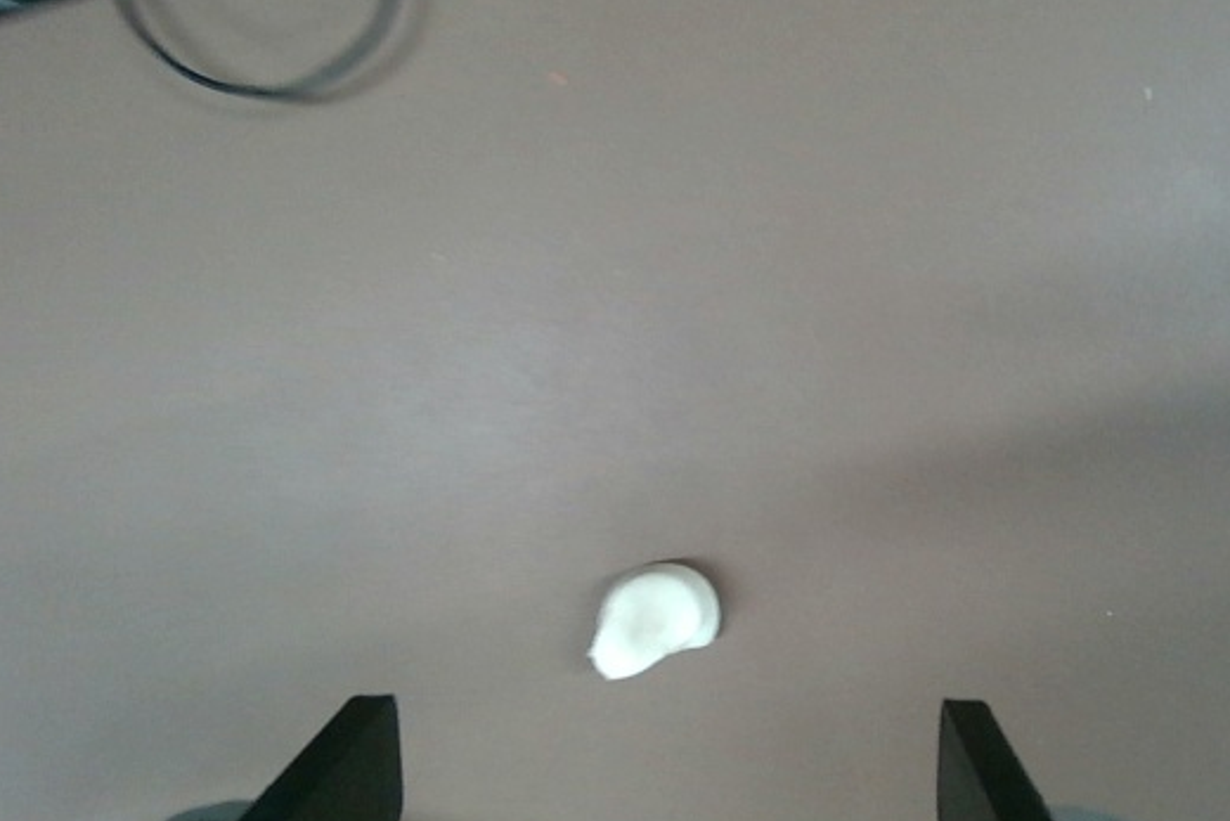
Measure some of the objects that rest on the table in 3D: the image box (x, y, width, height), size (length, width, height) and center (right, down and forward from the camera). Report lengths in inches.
1. small white object: [589, 563, 132, 116]; [2.4, 1.7, 1.4]; [0.7, 3.8, 17.1] in

